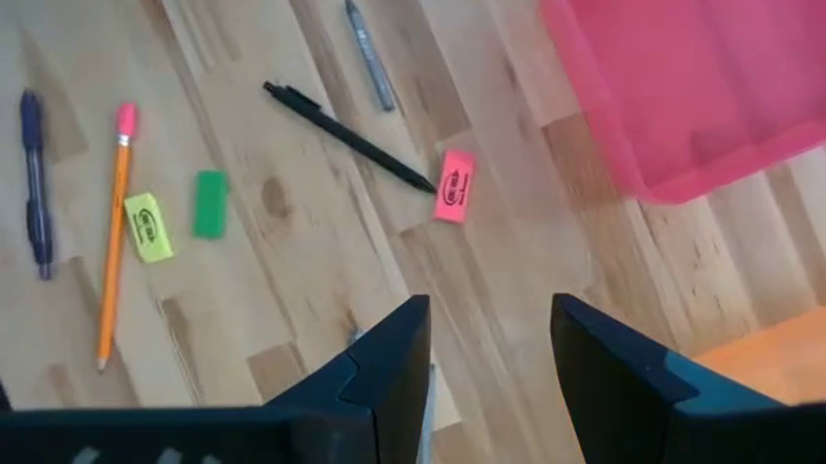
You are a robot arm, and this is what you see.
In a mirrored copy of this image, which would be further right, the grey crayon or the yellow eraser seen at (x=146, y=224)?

the yellow eraser

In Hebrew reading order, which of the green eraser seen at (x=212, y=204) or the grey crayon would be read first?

the grey crayon

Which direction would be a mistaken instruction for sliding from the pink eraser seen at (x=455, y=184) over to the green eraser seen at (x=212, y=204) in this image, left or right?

right

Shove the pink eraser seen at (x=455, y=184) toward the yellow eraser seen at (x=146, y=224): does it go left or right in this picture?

left

